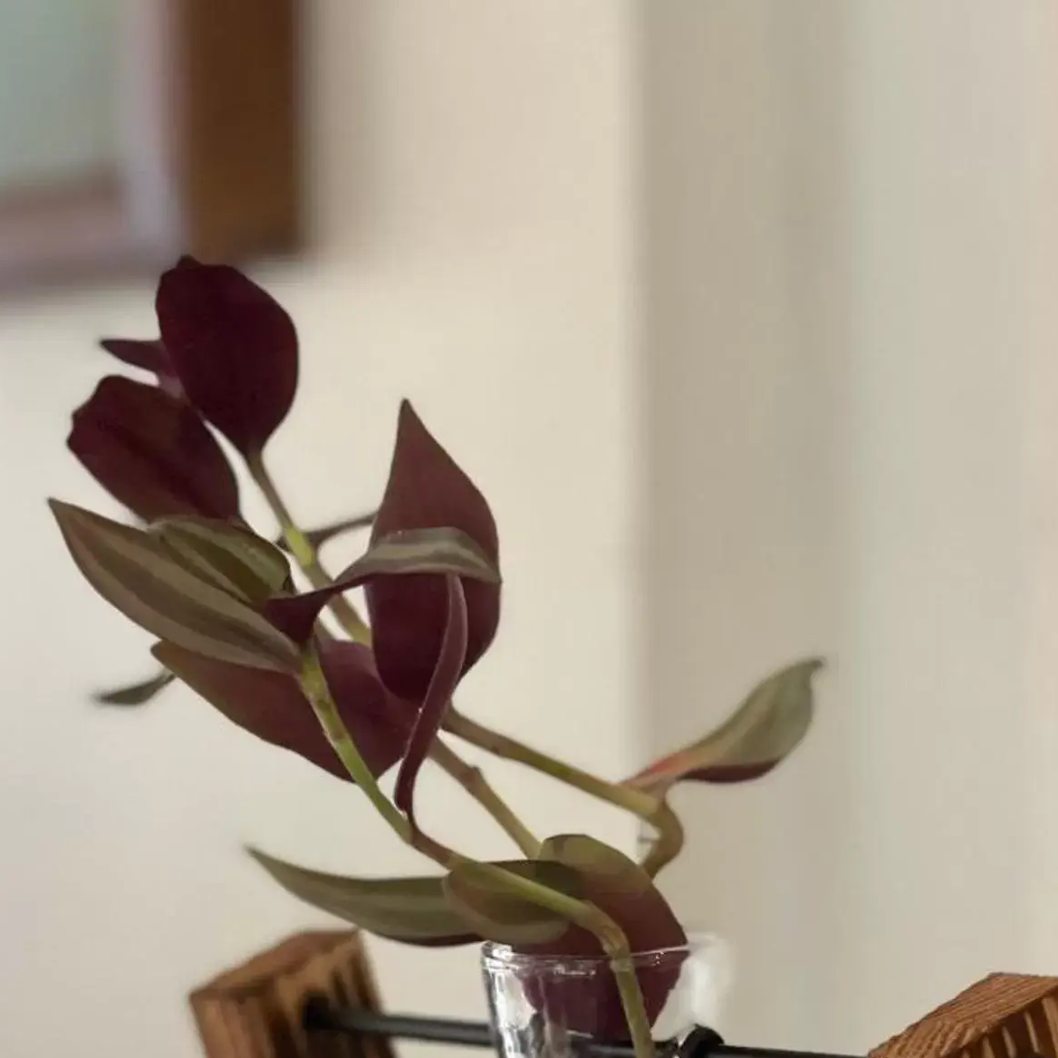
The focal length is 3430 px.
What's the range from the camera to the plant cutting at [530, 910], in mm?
459 mm

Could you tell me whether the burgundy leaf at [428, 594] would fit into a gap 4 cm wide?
yes

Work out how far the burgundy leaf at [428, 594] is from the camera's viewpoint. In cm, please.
45.7 cm

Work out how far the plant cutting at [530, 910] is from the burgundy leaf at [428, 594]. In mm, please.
44 mm

